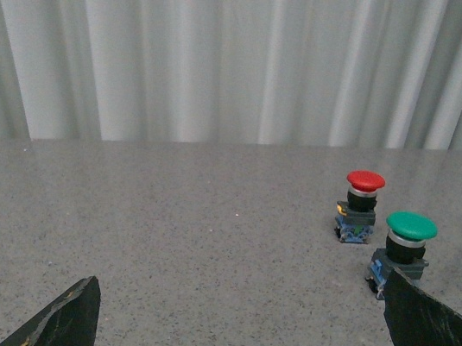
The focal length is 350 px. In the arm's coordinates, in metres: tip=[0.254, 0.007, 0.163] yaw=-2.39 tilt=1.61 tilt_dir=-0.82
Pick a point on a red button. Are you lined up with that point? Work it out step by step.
Red button: at (359, 206)
Where the gripper would land if lowered vertically: below the image
Error right in the image: about 0.159 m
Error up in the image: about 0.245 m
Image right, in the arm's axes = (cos(yaw), sin(yaw)) = (cos(-2.39), sin(-2.39)) = (-0.731, -0.683)
Image up, in the arm's axes = (-sin(yaw), cos(yaw)) = (0.683, -0.731)
Move = error right * image right + error up * image up = 0.159 * (-0.731, -0.683) + 0.245 * (0.683, -0.731) = (0.051, -0.288) m
Target = tip + move = (0.254, 0.007) + (0.051, -0.288) = (0.305, -0.281) m
Length of the move = sqrt(0.051^2 + (-0.288)^2) = 0.292 m
Lined up (within 0.02 m)? 0.292 >= 0.02, so no
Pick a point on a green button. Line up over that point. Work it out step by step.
Green button: at (405, 248)
Where the gripper would land if lowered vertically: below the image
Error right in the image: about 0.158 m
Error up in the image: about 0.152 m
Image right, in the arm's axes = (cos(yaw), sin(yaw)) = (cos(-2.39), sin(-2.39)) = (-0.731, -0.683)
Image up, in the arm's axes = (-sin(yaw), cos(yaw)) = (0.683, -0.731)
Move = error right * image right + error up * image up = 0.158 * (-0.731, -0.683) + 0.152 * (0.683, -0.731) = (-0.012, -0.219) m
Target = tip + move = (0.254, 0.007) + (-0.012, -0.219) = (0.242, -0.212) m
Length of the move = sqrt((-0.012)^2 + (-0.219)^2) = 0.219 m
Lined up before moving (within 0.02 m)? 0.219 >= 0.02, so no
